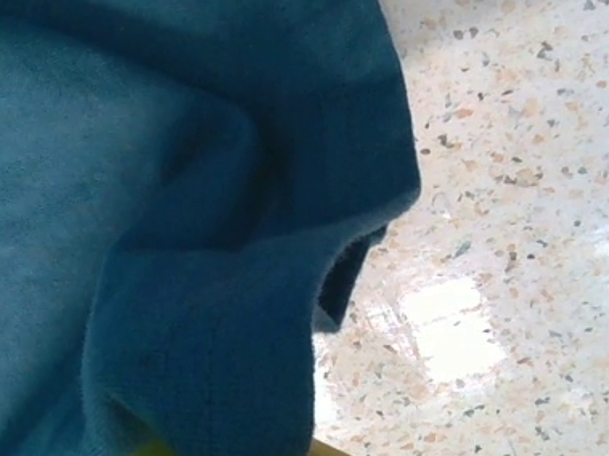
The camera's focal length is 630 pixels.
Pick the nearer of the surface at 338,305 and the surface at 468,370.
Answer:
surface at 338,305
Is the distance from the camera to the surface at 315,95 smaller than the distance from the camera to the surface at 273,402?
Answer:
Nope.
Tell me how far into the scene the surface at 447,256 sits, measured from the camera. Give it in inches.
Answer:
6.2
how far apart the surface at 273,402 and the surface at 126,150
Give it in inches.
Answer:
3.1
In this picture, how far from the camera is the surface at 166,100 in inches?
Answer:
5.3
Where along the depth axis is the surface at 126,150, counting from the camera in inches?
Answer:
5.5
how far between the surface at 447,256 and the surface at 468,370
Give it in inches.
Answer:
1.3
